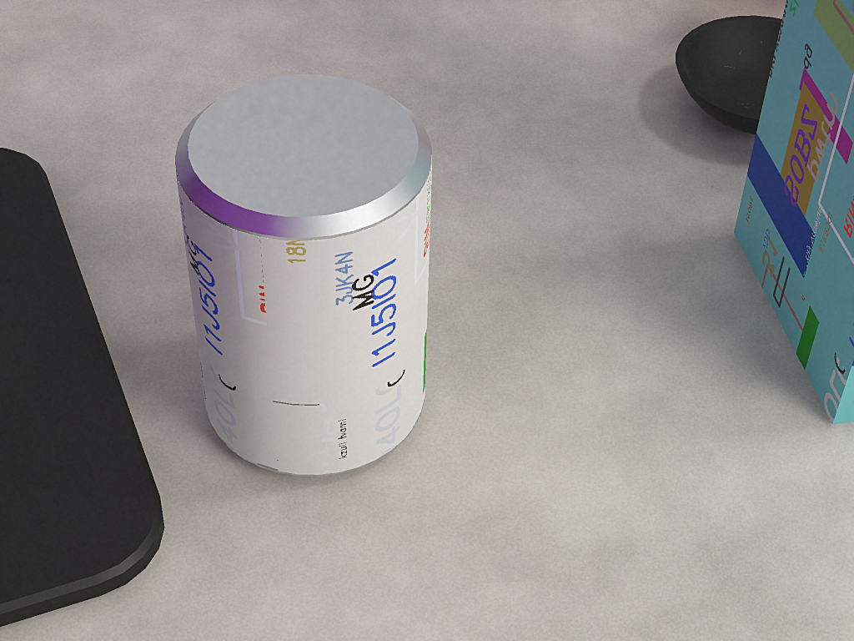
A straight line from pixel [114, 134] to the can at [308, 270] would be 8.8 inches long.
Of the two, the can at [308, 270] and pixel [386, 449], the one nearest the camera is the can at [308, 270].
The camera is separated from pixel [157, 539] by 17.5 inches.
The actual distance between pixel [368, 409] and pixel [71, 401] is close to 4.0 inches.
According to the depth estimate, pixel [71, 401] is 18.9 inches from the camera.
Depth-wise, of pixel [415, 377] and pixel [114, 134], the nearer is pixel [415, 377].
